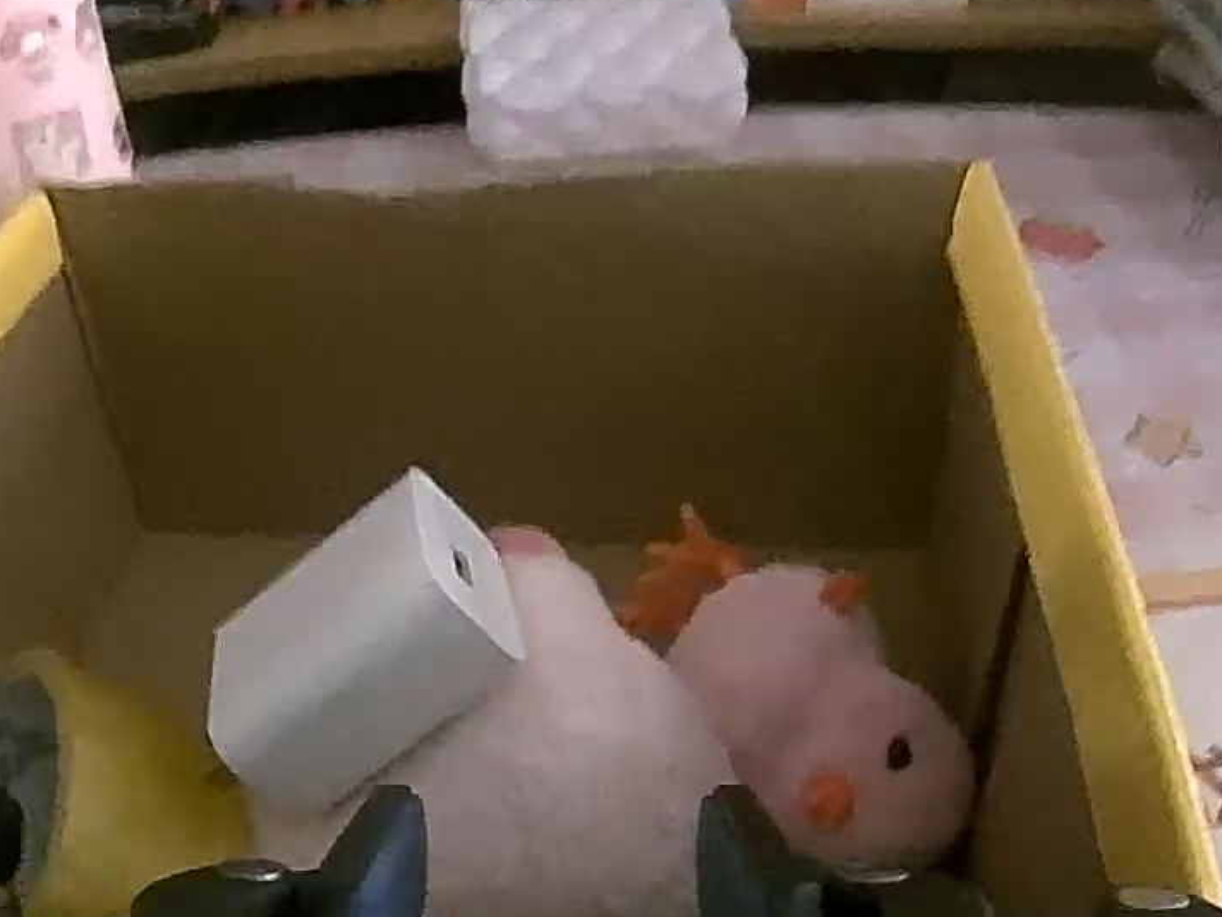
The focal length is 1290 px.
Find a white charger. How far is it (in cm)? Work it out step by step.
Pixel: (364, 665)
Edge pixels: (224, 765), (493, 548)
Size in the image = sqrt((493 - 224)^2 + (765 - 548)^2) = 346 px
True size ≈ 5.9 cm
Distance = focal length * true size / size in the image = 1290 * 5.9 / 346 = 22.0 cm
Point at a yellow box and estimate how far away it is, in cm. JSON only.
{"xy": [1071, 469], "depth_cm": 19.5}
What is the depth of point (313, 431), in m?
0.35
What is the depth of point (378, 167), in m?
0.58
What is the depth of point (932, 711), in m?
0.25
